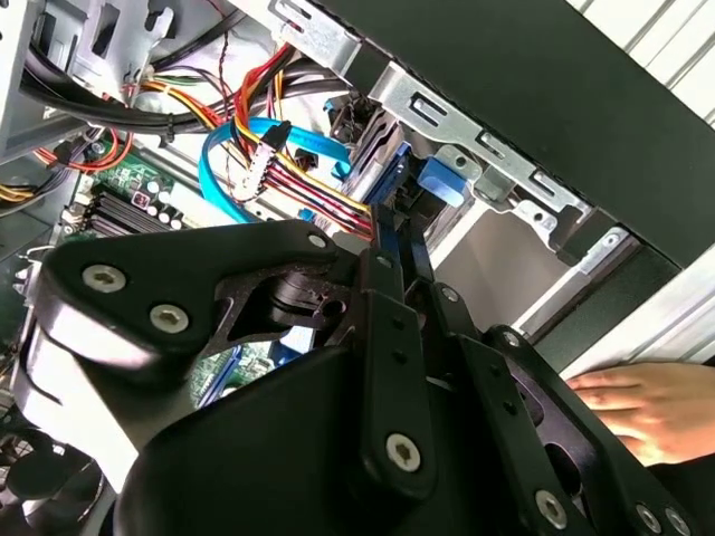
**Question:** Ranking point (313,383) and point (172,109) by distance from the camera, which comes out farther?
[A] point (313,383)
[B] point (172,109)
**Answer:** [B] point (172,109)

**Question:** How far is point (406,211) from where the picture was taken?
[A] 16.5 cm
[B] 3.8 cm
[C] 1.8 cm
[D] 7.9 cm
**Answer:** [A] 16.5 cm

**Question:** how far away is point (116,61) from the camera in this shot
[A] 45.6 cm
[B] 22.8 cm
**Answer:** [B] 22.8 cm

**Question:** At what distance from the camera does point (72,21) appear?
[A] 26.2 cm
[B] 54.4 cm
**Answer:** [A] 26.2 cm

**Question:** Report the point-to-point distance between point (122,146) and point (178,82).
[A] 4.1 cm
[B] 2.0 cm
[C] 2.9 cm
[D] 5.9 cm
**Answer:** [D] 5.9 cm

